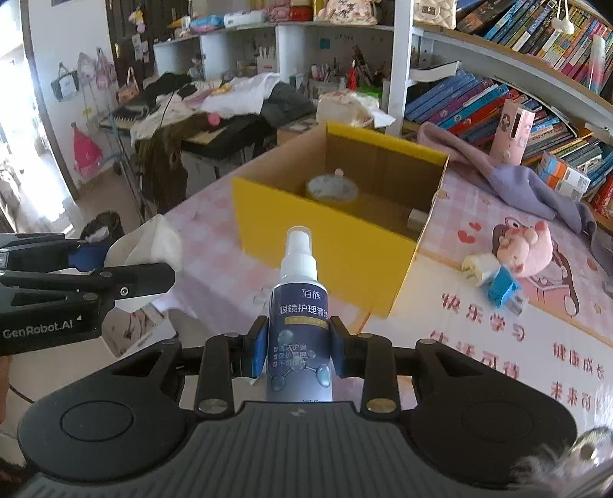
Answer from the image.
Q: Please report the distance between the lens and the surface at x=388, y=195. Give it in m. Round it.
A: 0.47 m
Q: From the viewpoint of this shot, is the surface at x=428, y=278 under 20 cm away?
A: no
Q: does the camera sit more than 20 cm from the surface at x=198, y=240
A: yes
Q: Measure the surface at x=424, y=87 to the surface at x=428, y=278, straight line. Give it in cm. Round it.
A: 57 cm
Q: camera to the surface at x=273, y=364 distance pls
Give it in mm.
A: 116 mm
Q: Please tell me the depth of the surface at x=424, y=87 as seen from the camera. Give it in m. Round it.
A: 0.61 m
